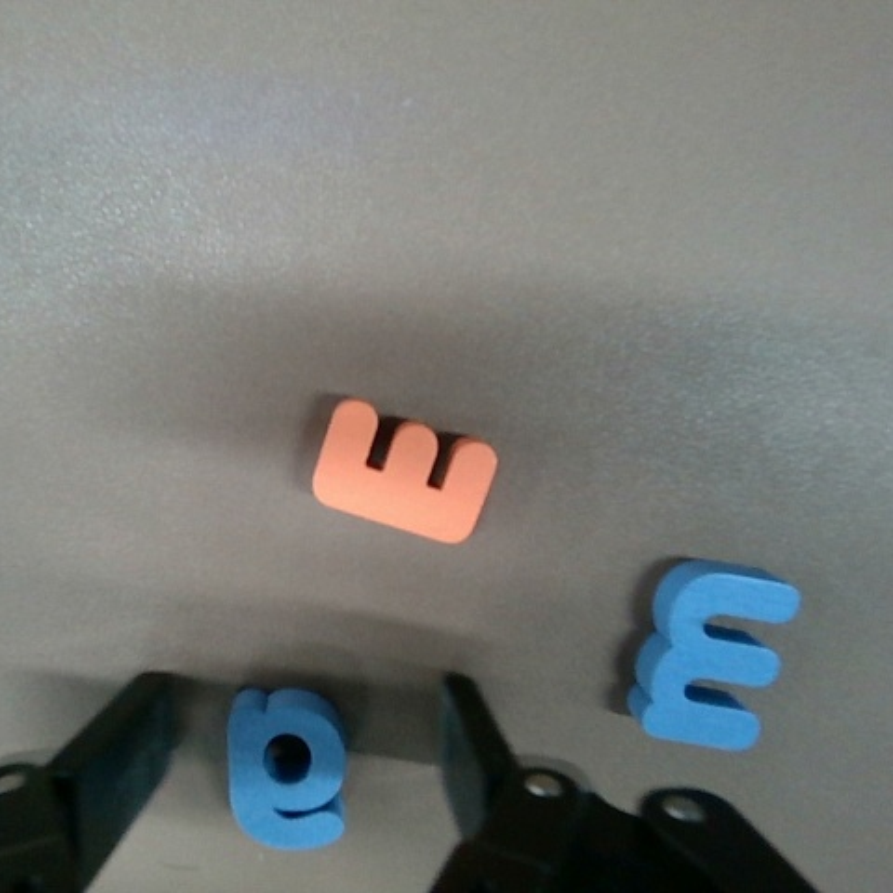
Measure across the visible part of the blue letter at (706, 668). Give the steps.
Actual size ~ 3.8 cm
Edge pixels: (685, 742), (737, 565)
Size in the image = sqrt((737 - 685)**2 + (742 - 565)**2) = 184 px
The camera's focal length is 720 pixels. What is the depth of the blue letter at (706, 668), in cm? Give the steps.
Distance = focal length * actual size / size in the image = 720 * 3.8 / 184 = 14.9 cm
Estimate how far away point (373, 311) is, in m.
0.136
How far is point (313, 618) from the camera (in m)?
0.148
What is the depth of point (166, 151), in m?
0.130
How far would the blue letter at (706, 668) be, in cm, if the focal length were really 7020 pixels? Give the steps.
Distance = focal length * actual size / size in the image = 7020 * 3.8 / 184 = 145.0 cm
